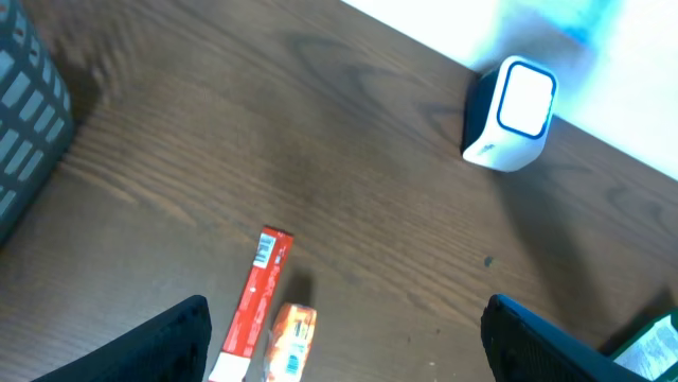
Question: Figure out the distance from the fingertips to the white barcode label seen at column 267, row 240.
Answer: From the end effector fingertips to the white barcode label seen at column 267, row 240 it is 270 millimeters.

